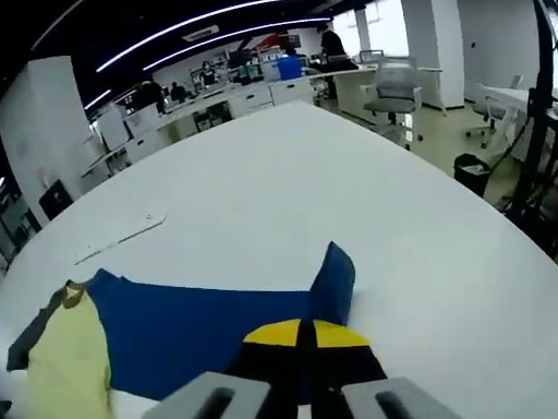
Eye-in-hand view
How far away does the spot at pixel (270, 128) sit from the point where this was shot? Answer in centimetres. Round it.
roughly 68 centimetres

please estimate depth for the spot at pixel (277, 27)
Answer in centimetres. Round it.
roughly 488 centimetres

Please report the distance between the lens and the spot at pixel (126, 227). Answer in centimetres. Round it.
roughly 42 centimetres

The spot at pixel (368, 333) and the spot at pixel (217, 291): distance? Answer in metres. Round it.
roughly 0.16 metres

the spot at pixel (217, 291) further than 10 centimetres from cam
yes

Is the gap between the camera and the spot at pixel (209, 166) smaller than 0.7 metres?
yes

